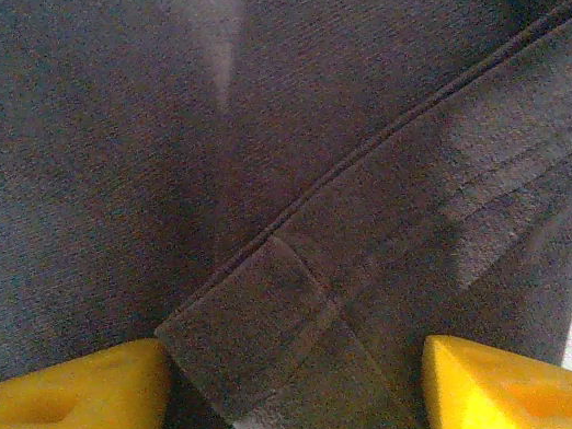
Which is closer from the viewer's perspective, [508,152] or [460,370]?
[460,370]

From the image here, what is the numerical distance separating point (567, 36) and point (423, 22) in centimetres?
3.4

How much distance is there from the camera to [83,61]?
9.3cm

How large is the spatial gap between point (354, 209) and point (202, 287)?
3.7 centimetres

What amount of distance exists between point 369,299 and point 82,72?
0.080m

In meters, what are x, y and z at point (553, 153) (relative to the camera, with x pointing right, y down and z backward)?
(0.061, -0.014, -0.098)

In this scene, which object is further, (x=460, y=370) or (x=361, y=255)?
(x=361, y=255)

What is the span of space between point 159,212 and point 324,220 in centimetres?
3.6

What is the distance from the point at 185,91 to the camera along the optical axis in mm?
94

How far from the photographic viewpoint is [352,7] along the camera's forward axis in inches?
3.78

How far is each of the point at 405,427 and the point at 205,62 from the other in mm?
90

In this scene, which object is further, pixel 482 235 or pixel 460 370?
pixel 482 235

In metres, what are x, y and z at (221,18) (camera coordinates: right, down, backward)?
(-0.014, -0.043, -0.094)

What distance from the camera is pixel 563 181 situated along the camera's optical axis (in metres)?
0.099

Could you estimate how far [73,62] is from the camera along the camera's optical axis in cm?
9.3

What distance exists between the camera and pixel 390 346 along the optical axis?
95 mm

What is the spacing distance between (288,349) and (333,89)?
57 mm

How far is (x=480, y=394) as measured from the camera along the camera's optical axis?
0.220 feet

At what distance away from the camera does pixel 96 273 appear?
9.4cm

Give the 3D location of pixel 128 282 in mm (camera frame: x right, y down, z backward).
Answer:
(-34, 15, -95)

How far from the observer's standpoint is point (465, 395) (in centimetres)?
7.2
